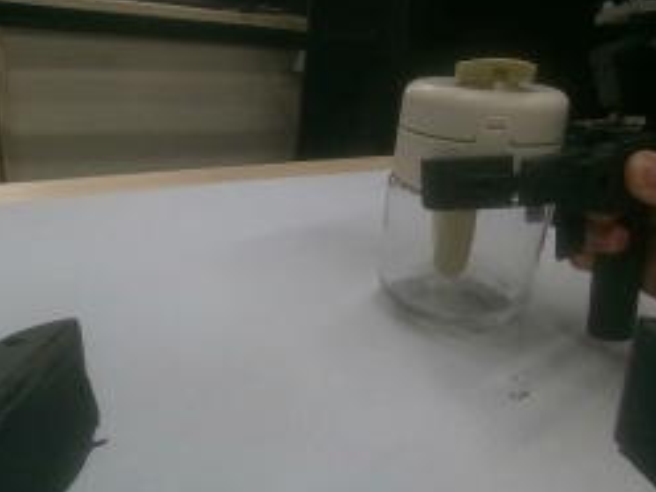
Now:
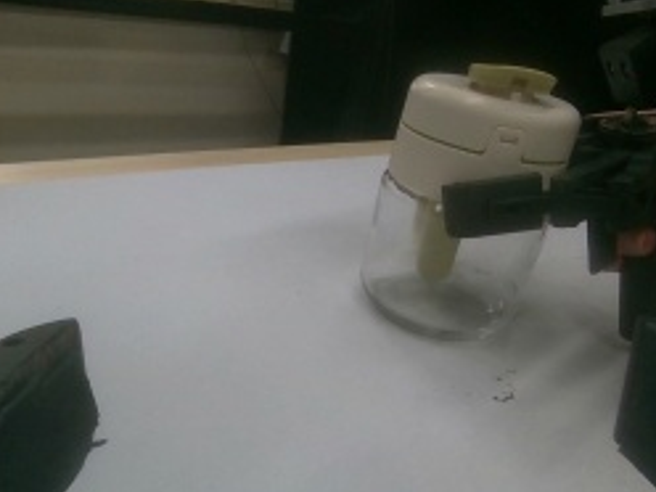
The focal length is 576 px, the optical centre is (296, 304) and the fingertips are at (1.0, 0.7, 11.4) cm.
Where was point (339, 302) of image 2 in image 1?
[353, 303]
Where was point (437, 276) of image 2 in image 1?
[454, 272]
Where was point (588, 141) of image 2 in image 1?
[574, 142]
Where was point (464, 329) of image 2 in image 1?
[479, 325]
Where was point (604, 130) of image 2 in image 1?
[586, 130]
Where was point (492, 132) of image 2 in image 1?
[479, 121]
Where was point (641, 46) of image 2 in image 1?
[623, 48]
